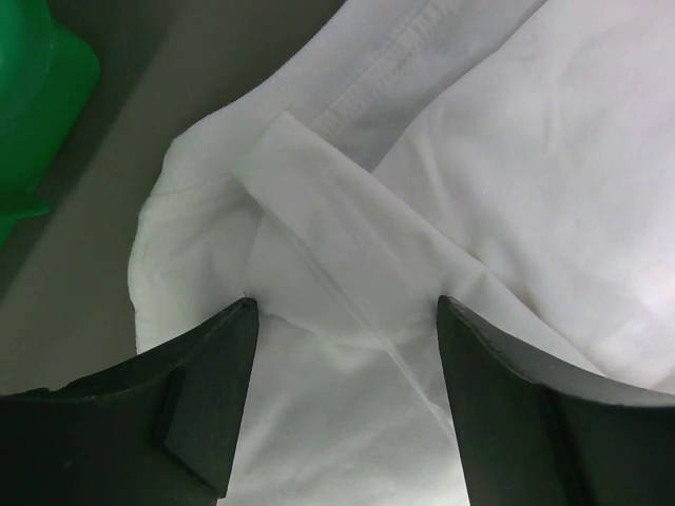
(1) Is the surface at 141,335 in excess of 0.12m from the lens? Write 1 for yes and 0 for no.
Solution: 1
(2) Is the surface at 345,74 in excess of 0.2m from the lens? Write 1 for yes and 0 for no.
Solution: 0
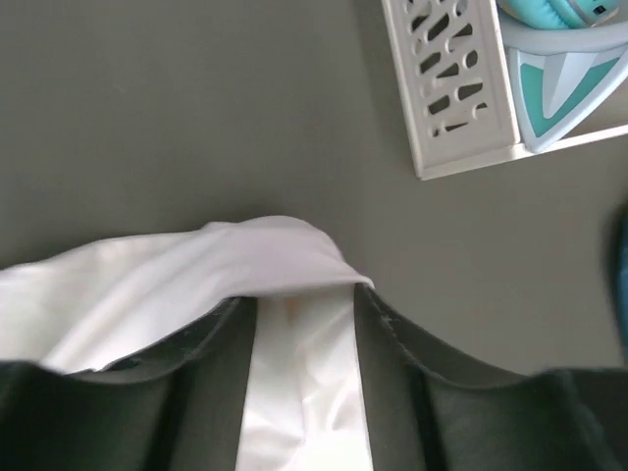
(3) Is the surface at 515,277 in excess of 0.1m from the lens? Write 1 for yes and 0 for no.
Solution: 1
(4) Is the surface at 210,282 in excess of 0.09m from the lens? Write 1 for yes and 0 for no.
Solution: 1
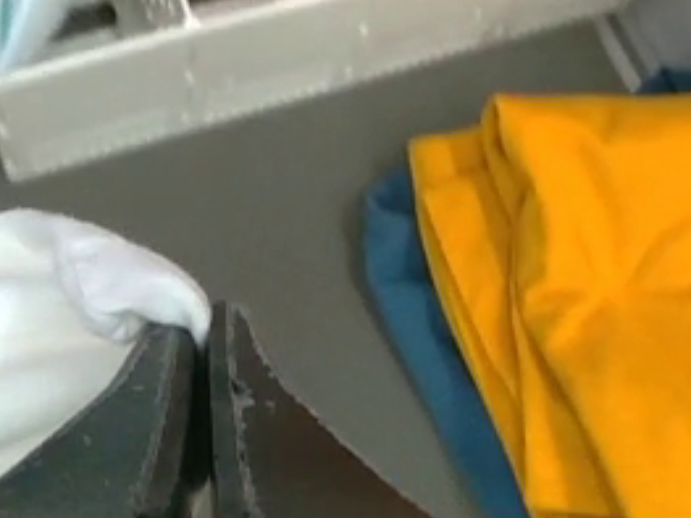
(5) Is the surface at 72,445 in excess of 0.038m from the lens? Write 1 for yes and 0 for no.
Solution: 1
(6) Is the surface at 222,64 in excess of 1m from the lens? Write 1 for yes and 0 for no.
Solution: 0
